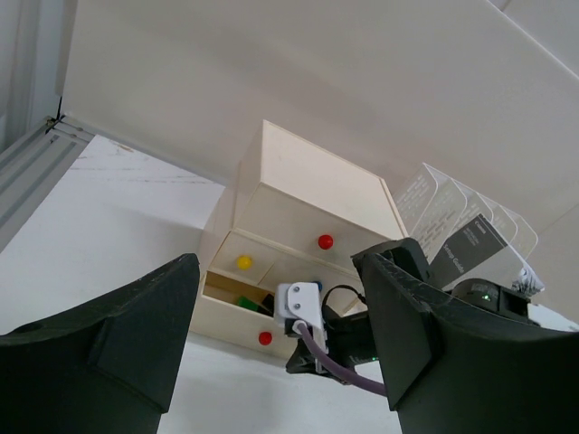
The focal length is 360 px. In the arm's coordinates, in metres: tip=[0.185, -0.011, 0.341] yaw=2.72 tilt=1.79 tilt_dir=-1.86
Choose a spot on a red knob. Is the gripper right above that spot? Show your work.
Red knob: at (324, 241)
Going straight down, the gripper lands: below the image
Error right in the image ≈ 0.129 m
Error up in the image ≈ 0.231 m
Image right, in the arm's axes = (cos(yaw), sin(yaw)) = (cos(2.72), sin(2.72)) = (-0.912, 0.409)
Image up, in the arm's axes = (-sin(yaw), cos(yaw)) = (-0.409, -0.912)
Move = error right × image right + error up × image up = 0.129 × (-0.912, 0.409) + 0.231 × (-0.409, -0.912) = (-0.212, -0.158) m
Goal = tip + move = (0.185, -0.011) + (-0.212, -0.158) = (-0.027, -0.169) m
Length of the move = √((-0.212)² + (-0.158)²) = 0.264 m
Lined up (within 0.02 m)? 0.264 ≥ 0.02, so no
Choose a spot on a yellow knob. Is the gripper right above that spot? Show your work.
Yellow knob: at (244, 261)
Going straight down, the gripper lands: below the image
Error right in the image ≈ 0.056 m
Error up in the image ≈ 0.229 m
Image right, in the arm's axes = (cos(yaw), sin(yaw)) = (cos(2.72), sin(2.72)) = (-0.912, 0.409)
Image up, in the arm's axes = (-sin(yaw), cos(yaw)) = (-0.409, -0.912)
Move = error right × image right + error up × image up = 0.056 × (-0.912, 0.409) + 0.229 × (-0.409, -0.912) = (-0.145, -0.186) m
Goal = tip + move = (0.185, -0.011) + (-0.145, -0.186) = (0.040, -0.197) m
Length of the move = √((-0.145)² + (-0.186)²) = 0.236 m
Lined up (within 0.02 m)? 0.236 ≥ 0.02, so no
